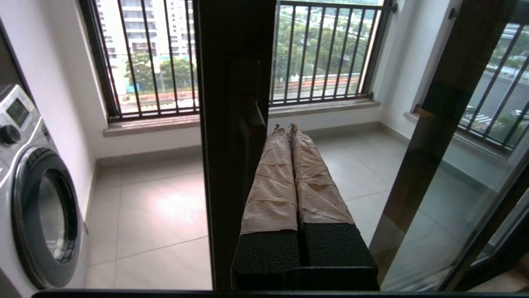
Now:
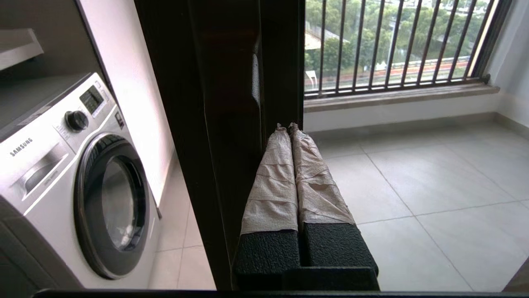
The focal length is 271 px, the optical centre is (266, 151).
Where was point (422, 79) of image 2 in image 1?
[326, 94]
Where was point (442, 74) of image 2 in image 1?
[341, 91]
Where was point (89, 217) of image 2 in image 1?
[27, 229]
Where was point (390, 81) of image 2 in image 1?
[301, 95]
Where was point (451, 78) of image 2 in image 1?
[347, 94]
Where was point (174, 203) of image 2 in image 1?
[99, 218]
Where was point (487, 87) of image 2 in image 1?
[371, 102]
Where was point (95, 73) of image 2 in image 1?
[17, 85]
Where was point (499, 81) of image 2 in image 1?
[379, 97]
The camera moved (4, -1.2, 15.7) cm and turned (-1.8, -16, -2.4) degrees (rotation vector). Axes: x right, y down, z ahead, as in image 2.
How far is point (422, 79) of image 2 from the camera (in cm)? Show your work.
Match in image 1: (326, 94)
Lens distortion: small
With the camera's turn undone = (326, 94) rotated by (1.8, 16, 2.4) degrees = (417, 83)
Disparity in x = 417 − 422 = -5 px, too small to triangulate
Depth ≈ 194.5 cm
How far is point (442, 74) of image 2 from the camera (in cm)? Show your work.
Match in image 1: (341, 91)
Lens distortion: small
With the camera's turn undone = (341, 91) rotated by (1.8, 16, 2.4) degrees = (436, 79)
Disparity in x = 436 − 442 = -6 px, too small to triangulate
Depth ≈ 195.5 cm
